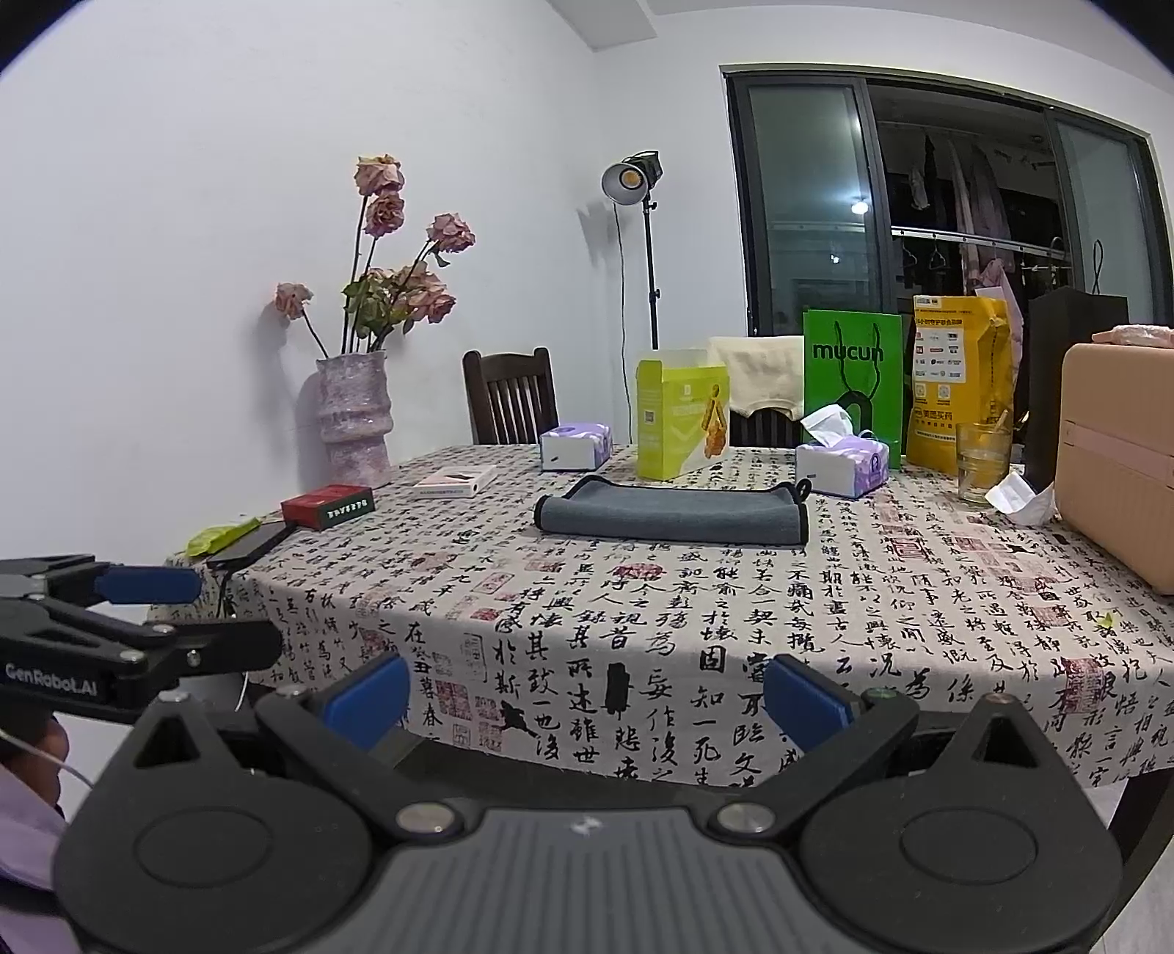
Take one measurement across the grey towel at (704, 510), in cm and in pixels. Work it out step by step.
Real span ≈ 28.8 cm
Edges: (536, 507), (806, 513)
Apparent span = √((806 - 536)² + (513 - 507)²) = 270 px
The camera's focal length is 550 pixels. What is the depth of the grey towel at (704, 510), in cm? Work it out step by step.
Distance = focal length × real span / apparent span = 550 × 28.8 / 270 = 58.7 cm
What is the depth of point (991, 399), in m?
0.71
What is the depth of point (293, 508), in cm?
69.4
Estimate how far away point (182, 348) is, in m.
0.61
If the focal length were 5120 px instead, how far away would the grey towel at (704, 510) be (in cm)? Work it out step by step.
Distance = focal length × real span / apparent span = 5120 × 28.8 / 270 = 546.1 cm
